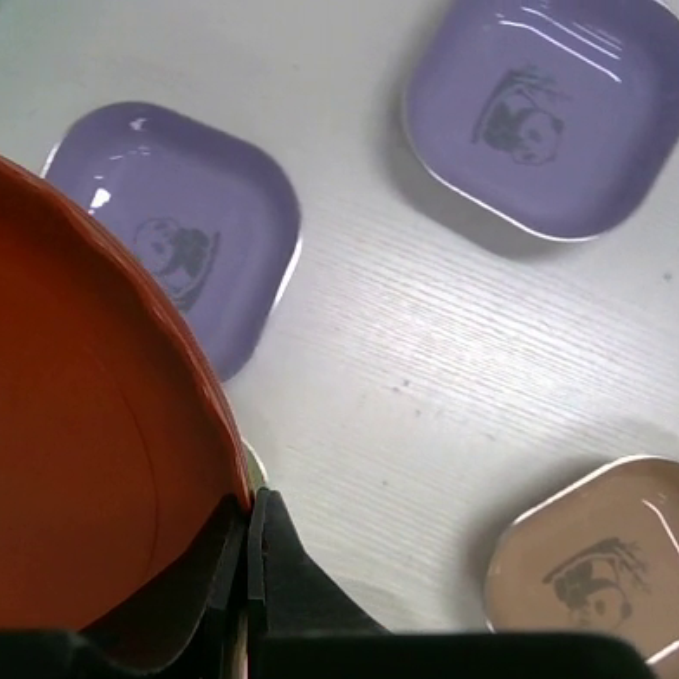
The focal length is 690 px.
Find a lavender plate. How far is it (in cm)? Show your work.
Location: (549, 106)
Opposite edges: (438, 28), (666, 157)
Size in the image = sqrt((666 - 438)^2 + (157 - 28)^2) = 262 px
Real size: about 14.1 cm
Depth = focal length * real size / size in the image = 690 * 14.1 / 262 = 37.1 cm
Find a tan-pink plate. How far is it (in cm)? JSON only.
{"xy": [643, 556], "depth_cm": 38.8}
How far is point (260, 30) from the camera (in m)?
0.396
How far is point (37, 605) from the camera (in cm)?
18.5
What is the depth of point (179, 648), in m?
0.066
